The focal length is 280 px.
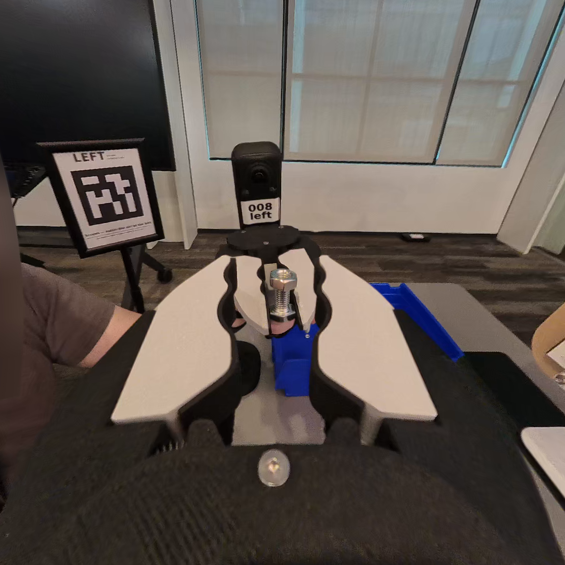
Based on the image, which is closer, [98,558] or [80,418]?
[98,558]

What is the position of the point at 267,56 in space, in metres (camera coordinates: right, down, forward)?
(-0.128, -1.934, 2.314)

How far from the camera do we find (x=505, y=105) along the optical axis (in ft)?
8.395

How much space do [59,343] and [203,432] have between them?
0.458m

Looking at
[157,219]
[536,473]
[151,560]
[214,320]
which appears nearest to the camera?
[151,560]

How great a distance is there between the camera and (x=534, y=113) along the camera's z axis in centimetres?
253.8

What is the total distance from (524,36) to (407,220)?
5.592 ft

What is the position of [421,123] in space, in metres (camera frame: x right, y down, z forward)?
(1.319, -1.514, 2.622)

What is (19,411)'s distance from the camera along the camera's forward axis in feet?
1.145

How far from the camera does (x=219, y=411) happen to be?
2.88 inches

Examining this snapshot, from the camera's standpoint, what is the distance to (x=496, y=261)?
265.8cm

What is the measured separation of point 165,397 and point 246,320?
124 mm

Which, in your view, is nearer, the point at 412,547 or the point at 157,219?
the point at 412,547

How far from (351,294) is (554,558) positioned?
0.231ft

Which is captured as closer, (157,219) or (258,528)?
(258,528)

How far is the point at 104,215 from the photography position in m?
0.798

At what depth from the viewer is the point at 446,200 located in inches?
115.73

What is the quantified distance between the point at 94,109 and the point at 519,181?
12.000 ft

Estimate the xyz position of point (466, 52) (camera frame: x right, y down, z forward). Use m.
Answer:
(1.581, -1.982, 2.352)

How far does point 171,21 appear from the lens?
2.092 meters

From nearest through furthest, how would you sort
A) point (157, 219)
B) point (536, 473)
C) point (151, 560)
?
1. point (151, 560)
2. point (536, 473)
3. point (157, 219)

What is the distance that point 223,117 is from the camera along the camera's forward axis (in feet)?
8.286

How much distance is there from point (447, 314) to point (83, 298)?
767 millimetres
